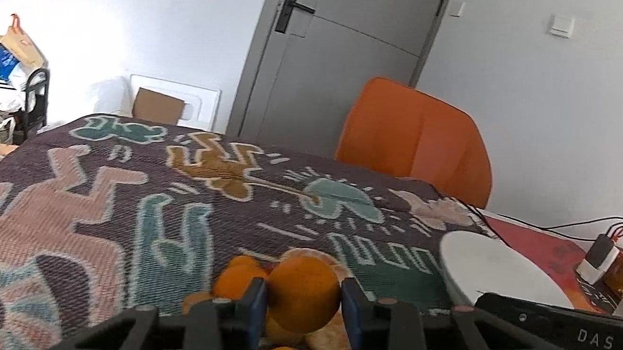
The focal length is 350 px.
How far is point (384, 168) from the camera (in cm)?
85.1
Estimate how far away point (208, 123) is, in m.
1.650
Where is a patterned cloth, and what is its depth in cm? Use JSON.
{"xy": [106, 216], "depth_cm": 27.1}
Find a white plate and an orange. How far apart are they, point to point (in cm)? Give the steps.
White plate: at (479, 265), depth: about 39.2 cm
Orange: at (303, 286), depth: about 13.7 cm
Difference across the image: about 22.0 cm
Depth difference = 39.2 - 13.7 = 25.5 cm
Straight-line distance = sqrt(difference across the image^2 + depth difference^2) = sqrt(22.0^2 + 25.5^2) = 33.7 cm
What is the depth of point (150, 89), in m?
1.517
